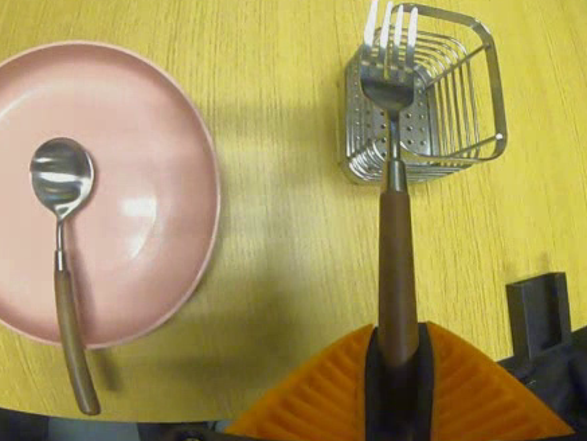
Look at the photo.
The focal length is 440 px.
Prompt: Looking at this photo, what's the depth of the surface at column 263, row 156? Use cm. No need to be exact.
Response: 31 cm

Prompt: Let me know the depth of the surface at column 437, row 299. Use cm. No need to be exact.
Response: 32 cm

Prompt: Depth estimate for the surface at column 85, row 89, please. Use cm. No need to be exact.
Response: 27 cm

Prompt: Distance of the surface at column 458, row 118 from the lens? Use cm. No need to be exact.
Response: 32 cm

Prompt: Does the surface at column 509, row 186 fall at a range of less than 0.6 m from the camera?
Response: yep

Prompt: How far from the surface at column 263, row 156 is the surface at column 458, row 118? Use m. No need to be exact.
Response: 0.16 m

